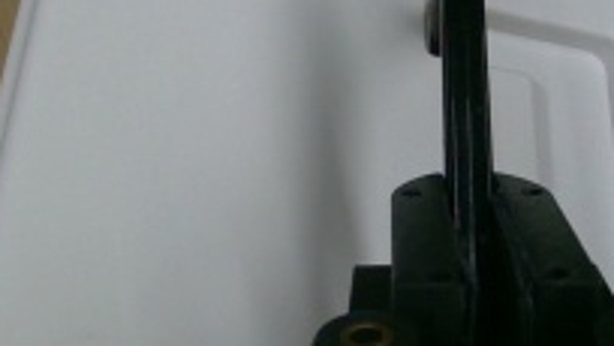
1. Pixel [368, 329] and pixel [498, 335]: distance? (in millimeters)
~24 mm
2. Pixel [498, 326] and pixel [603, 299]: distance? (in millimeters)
~18 mm
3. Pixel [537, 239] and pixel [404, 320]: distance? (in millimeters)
~24 mm
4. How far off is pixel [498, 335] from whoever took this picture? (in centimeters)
8.6 cm.
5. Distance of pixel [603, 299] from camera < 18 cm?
Yes
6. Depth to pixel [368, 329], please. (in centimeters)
7.2 cm, roughly.
